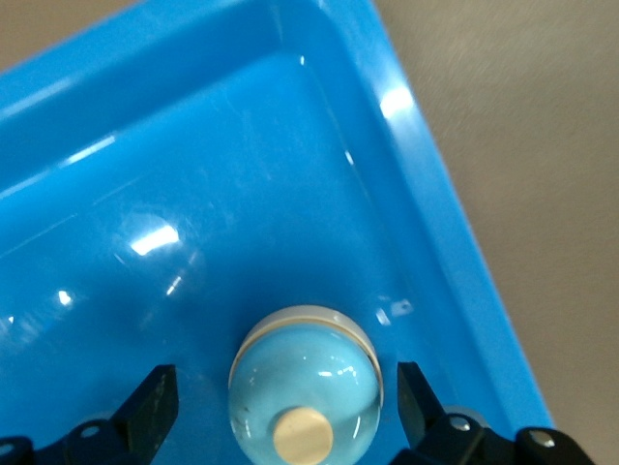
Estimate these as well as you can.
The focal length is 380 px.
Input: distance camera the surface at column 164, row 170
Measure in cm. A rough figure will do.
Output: 16 cm
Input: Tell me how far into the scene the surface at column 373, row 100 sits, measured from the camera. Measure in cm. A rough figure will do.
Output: 12 cm
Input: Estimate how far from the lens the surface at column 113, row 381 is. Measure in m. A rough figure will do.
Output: 0.17 m
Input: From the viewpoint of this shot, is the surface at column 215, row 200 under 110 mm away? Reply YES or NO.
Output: NO
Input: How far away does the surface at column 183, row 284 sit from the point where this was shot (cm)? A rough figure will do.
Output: 16 cm
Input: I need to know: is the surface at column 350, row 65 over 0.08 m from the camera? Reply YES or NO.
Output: YES
